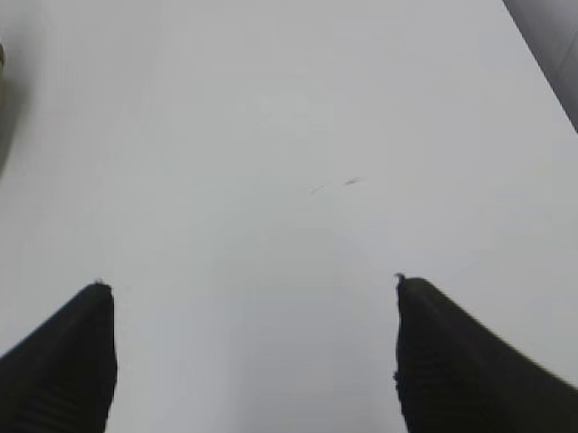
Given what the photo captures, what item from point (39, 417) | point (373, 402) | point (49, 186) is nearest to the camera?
point (39, 417)

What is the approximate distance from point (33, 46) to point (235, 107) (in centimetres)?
18.9

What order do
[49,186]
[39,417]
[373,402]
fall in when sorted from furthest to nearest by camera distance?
1. [49,186]
2. [373,402]
3. [39,417]

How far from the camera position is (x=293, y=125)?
1.326ft

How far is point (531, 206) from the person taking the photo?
361mm

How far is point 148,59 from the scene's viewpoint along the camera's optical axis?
1.468 ft

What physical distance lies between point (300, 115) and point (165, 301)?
0.168 m

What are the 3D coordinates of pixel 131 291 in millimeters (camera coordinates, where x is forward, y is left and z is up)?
(335, 95, -45)

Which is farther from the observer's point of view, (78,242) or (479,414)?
(78,242)

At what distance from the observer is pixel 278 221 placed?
14.17 inches

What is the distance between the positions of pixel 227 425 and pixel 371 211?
157 millimetres

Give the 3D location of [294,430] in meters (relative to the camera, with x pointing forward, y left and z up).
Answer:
(0.291, -0.003, -0.110)

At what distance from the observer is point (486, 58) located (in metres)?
0.436

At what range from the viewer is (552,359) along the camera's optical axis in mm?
308

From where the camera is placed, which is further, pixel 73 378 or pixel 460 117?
pixel 460 117

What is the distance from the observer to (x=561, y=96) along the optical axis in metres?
0.466

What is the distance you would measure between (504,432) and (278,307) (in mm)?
254

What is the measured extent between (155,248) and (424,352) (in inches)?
10.63

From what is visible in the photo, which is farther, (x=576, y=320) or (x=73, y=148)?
(x=73, y=148)

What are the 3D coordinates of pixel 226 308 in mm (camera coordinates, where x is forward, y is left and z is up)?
(328, 37, -54)

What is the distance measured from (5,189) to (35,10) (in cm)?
19.7

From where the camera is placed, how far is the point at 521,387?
3.21 inches

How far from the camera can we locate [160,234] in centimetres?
35.7
